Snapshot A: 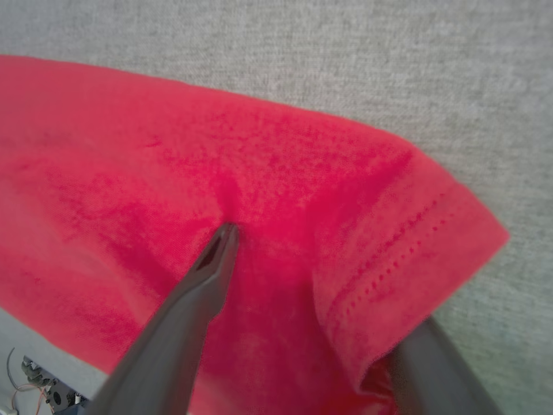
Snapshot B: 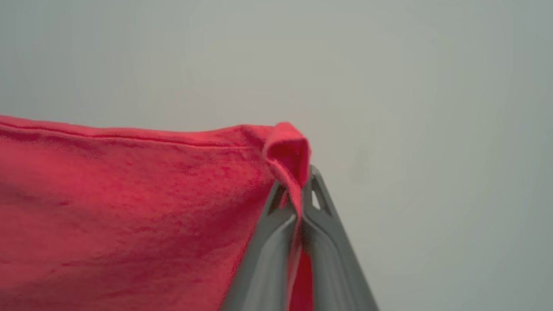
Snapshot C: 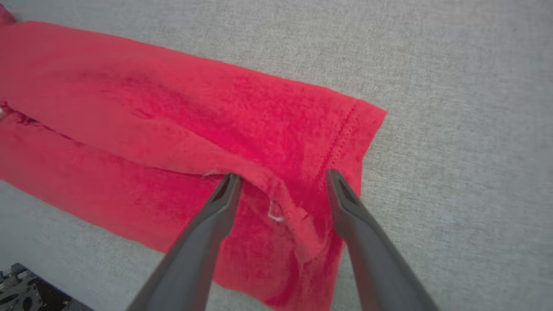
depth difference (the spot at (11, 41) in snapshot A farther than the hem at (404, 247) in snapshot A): 8 cm
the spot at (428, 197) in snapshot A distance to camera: 8 cm
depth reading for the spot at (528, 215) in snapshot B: 30 cm
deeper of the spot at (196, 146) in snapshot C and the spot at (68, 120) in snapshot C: the spot at (68, 120) in snapshot C
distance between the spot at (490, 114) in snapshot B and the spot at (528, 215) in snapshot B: 12 cm
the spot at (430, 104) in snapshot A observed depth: 8 cm
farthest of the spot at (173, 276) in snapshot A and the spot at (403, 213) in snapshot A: the spot at (173, 276) in snapshot A
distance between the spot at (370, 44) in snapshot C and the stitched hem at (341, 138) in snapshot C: 8 cm
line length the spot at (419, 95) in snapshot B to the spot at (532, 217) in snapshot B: 19 cm
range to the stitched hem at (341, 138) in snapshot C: 12 cm
